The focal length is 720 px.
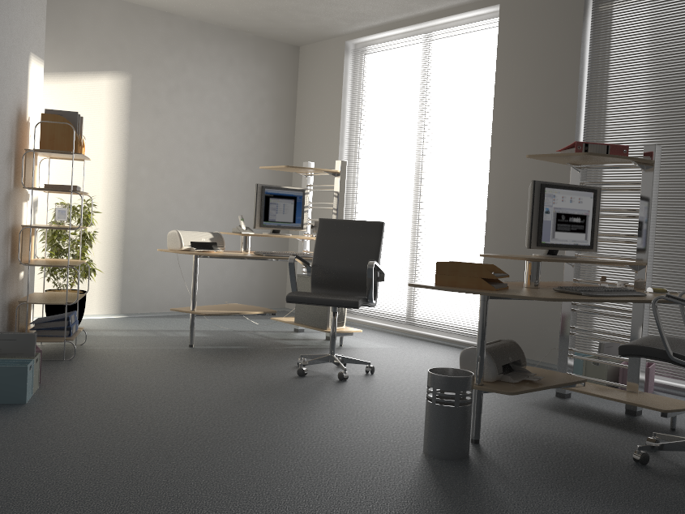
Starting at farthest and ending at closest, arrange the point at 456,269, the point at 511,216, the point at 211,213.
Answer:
the point at 211,213 > the point at 511,216 > the point at 456,269

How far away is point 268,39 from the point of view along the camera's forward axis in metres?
7.84

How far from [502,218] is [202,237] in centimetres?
245

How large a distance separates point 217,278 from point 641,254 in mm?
4667

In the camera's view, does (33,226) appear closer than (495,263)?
Yes

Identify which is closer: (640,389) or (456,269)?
(456,269)

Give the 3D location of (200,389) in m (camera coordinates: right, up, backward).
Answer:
(-0.82, -0.77, -4.20)

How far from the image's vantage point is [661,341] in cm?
331

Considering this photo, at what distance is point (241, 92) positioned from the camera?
7.66 metres

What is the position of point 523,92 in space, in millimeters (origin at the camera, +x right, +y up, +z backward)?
(1463, 1328, -5777)

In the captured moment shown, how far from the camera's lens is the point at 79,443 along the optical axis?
10.2 feet

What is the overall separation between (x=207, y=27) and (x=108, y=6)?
40.6 inches

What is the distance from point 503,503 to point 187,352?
10.5ft

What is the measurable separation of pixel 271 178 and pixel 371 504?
18.8 feet

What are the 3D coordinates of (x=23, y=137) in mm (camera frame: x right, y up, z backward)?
(-2193, 822, -4977)

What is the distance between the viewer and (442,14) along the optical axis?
21.2 feet

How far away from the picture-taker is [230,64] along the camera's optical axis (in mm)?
7553

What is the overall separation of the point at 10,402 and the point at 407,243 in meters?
4.01

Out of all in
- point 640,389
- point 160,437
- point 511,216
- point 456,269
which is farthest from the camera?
point 511,216

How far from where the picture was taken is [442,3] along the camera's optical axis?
20.5 ft

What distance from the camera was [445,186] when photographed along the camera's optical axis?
650cm

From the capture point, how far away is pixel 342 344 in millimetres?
5983

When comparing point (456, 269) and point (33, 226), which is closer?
point (456, 269)
